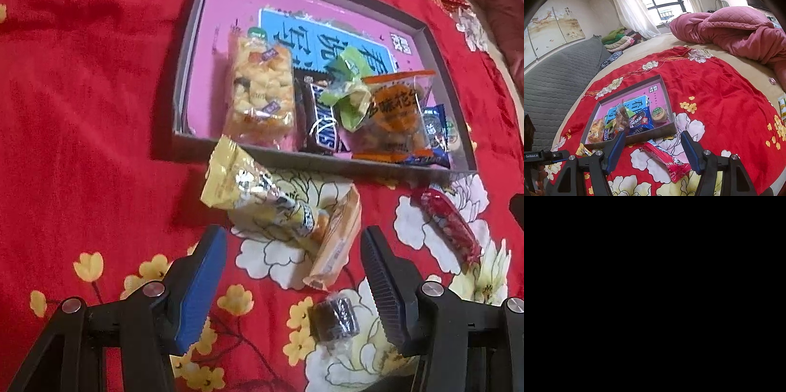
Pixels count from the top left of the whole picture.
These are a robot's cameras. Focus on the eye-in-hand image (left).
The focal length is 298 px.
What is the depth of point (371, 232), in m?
0.109
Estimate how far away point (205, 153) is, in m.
0.189
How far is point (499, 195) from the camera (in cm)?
33.4
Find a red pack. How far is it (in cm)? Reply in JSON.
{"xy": [448, 225], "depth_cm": 26.1}
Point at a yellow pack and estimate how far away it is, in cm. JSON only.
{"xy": [255, 205], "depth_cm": 16.8}
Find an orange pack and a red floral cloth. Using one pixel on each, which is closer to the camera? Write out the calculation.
Orange pack: pixel (337, 244), depth ≈ 19.3 cm
Red floral cloth: pixel (63, 66), depth ≈ 17.0 cm
Comparison: 17.0 < 19.3
Closer: red floral cloth
